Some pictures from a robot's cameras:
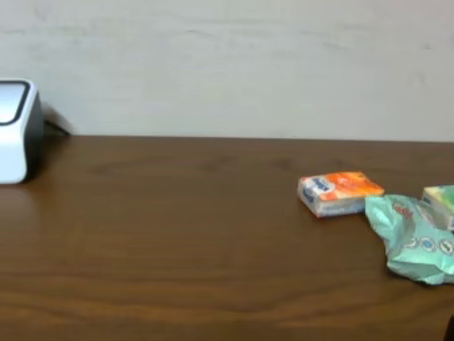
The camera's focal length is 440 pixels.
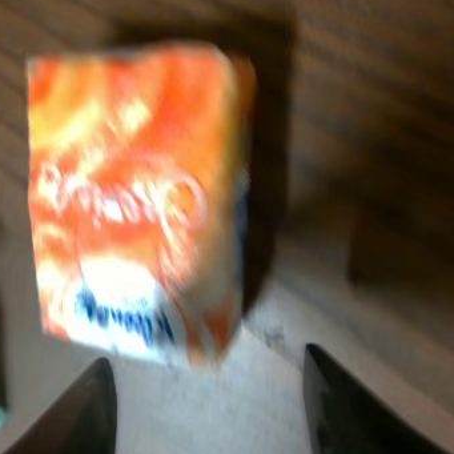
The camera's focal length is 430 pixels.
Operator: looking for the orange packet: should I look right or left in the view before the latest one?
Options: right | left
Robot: right
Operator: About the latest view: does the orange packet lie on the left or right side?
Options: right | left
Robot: left
